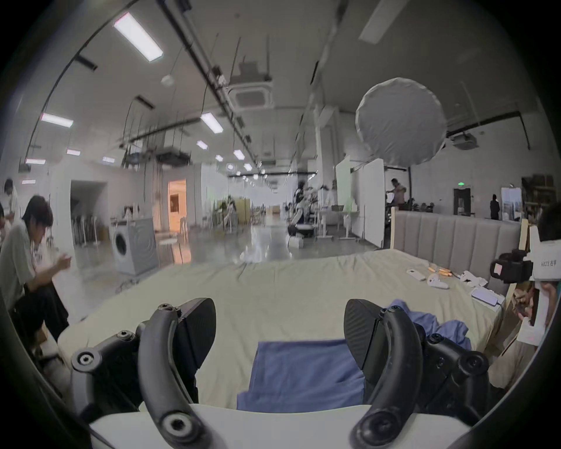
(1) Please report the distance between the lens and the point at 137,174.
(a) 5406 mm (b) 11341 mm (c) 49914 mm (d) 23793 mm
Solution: a
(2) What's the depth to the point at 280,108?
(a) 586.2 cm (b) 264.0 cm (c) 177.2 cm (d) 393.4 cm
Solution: a
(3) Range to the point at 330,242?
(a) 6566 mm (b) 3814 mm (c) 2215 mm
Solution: b
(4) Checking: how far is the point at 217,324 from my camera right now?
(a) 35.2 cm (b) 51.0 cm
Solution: b
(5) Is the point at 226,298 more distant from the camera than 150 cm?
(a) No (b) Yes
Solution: a
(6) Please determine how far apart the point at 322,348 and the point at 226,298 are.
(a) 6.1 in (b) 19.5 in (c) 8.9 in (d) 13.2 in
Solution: b
